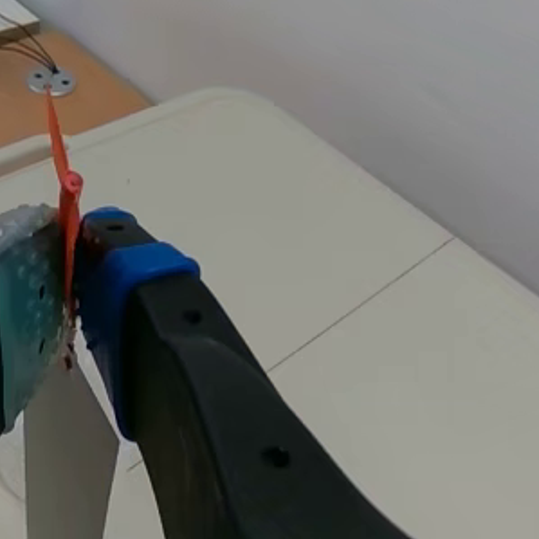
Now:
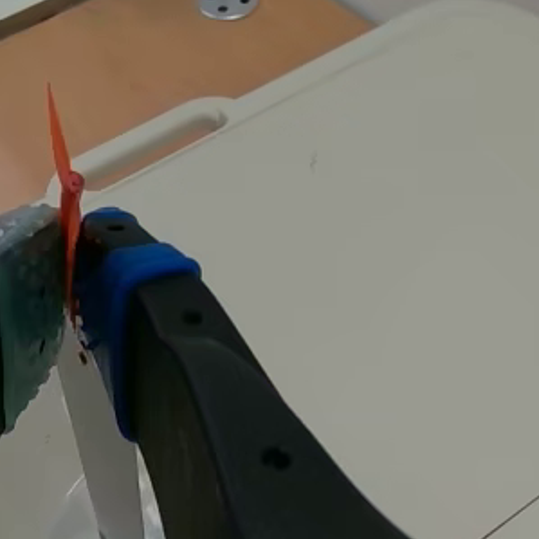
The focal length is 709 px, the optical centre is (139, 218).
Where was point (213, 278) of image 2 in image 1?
hidden
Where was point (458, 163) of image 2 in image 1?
[223, 188]
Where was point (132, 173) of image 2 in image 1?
out of view
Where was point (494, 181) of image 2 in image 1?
[245, 200]
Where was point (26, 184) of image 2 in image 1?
out of view
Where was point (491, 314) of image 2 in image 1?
[240, 276]
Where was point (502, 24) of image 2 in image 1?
[253, 107]
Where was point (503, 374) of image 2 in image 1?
[247, 309]
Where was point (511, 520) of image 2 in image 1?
hidden
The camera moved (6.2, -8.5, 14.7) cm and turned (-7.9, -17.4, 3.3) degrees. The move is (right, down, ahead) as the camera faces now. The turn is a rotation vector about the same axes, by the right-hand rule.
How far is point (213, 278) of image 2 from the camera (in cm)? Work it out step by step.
In image 1: hidden, so can't triangulate
Depth ≈ 38.0 cm
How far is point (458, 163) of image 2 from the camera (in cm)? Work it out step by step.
In image 1: (223, 188)
Lens distortion: small
With the camera's turn undone = (223, 188) rotated by (7.9, 17.4, -3.3) degrees = (456, 69)
Shift in y = 69 - 163 = -94 px
Pixels from centre = 69 - 218 = -149 px
Depth = (focal length · move down - pixels from centre · move ahead) / shift = (709 · (-8.5) - (-149) · 14.7) / (-94) = (-6026.5 - (-2190.3)) / (-94) = -3836.2 / (-94) = 40.8 cm
